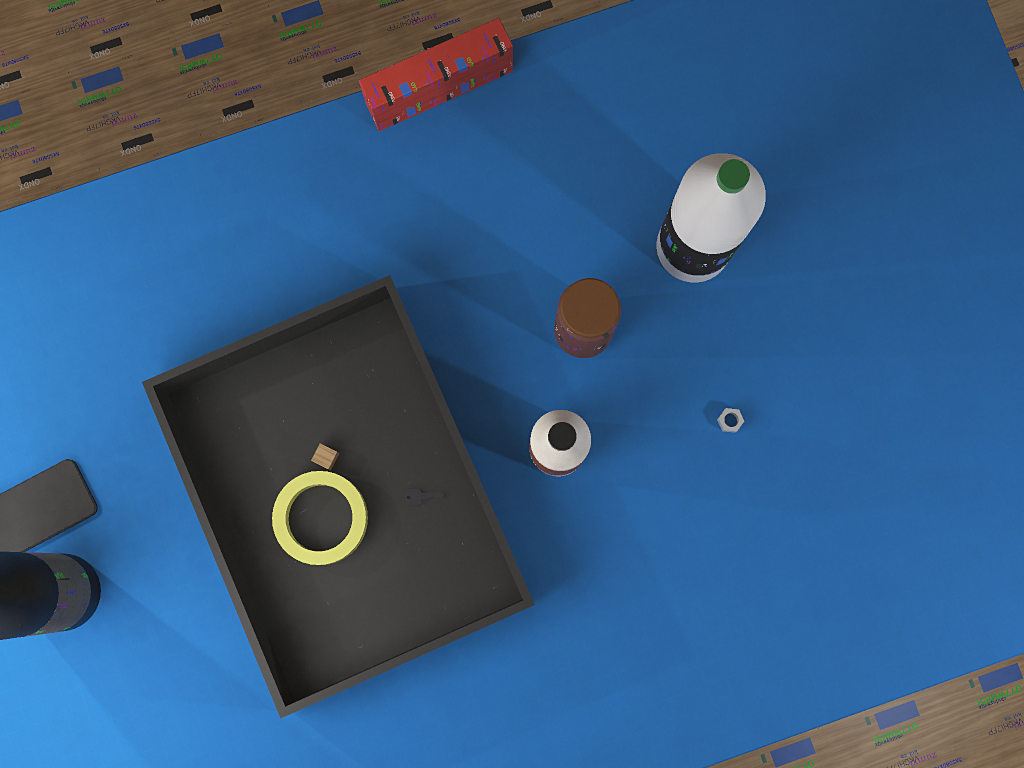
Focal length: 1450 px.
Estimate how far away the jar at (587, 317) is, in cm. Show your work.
True size ≈ 6.6 cm
Opposite edges: (557, 308), (616, 327)
Apparent size = √((616 - 557)² + (327 - 308)²) = 62 px
Depth = focal length · true size / apparent size = 1450 · 6.6 / 62 = 154.4 cm
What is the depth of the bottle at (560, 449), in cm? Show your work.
True size ≈ 7.0 cm
Opposite edges: (560, 410), (560, 475)
Apparent size = 475 - 410 = 65 px
Depth = focal length · true size / apparent size = 1450 · 7.0 / 65 = 156.2 cm
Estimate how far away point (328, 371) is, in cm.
168.1
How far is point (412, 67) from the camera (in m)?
1.641
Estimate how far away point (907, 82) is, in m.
1.729
